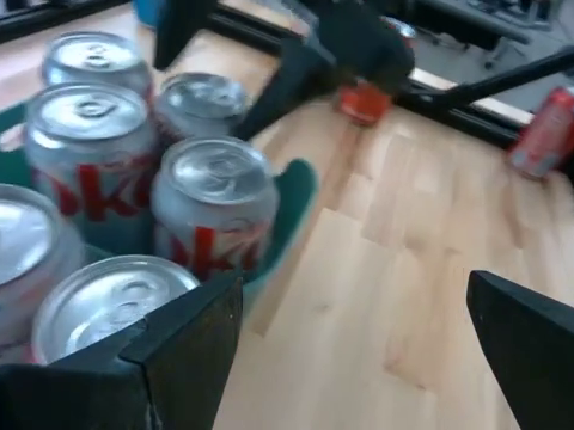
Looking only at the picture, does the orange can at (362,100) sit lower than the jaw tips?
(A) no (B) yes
A
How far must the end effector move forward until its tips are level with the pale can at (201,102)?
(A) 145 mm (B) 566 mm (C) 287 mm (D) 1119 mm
A
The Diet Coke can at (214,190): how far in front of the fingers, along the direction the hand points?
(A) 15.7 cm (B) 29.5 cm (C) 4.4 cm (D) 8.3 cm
D
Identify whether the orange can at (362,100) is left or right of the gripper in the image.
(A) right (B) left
A
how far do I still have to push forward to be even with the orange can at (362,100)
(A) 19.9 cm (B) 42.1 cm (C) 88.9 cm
B
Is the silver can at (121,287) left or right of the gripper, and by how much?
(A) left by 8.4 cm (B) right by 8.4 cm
A
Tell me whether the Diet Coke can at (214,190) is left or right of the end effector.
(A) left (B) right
A
